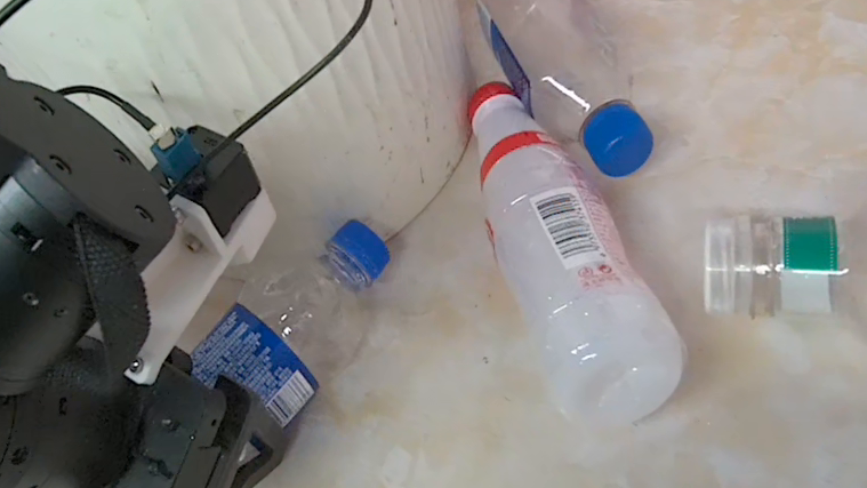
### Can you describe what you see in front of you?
Several plastic bottles are lying on a pale, marbled surface next to a large white rounded object. Black robot hardware with a white bracket and some cables fills the left side of the view.

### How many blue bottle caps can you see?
I can see two blue bottle caps.

### Let's figure out how wide the white red-capped bottle at pixel x=580, y=274 is. (in centimeters) A rough figure will do. Digits only.
5

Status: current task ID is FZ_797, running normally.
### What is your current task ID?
FZ_797

### What is the depth value of the white red-capped bottle at pixel x=580, y=274 (centimeters)? A rough figure will do. Digits only.
31

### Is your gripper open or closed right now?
I can't tell from this view.

